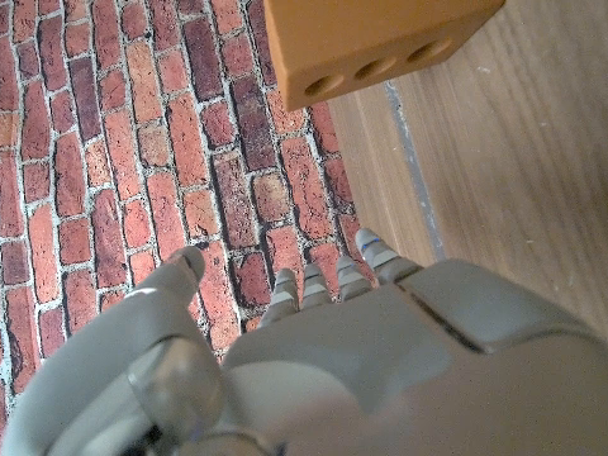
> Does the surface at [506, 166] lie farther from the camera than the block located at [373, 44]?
yep
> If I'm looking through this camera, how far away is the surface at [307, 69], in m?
0.131 meters
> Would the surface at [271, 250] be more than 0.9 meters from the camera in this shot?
nope
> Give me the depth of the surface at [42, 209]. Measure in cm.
52.5 centimeters
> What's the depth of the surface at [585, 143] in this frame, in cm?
11.8 centimeters
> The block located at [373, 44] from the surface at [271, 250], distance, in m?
0.403 meters
